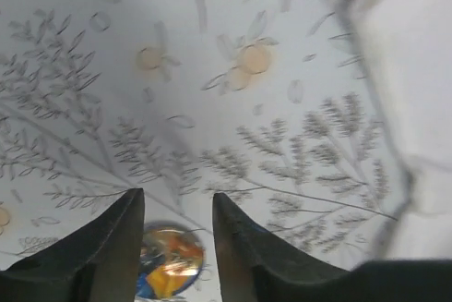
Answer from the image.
TCP to the white cloth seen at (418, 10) along tool axis - 0.06 meters.
the white cloth sideways distance from gripper - Right 0.10 meters.
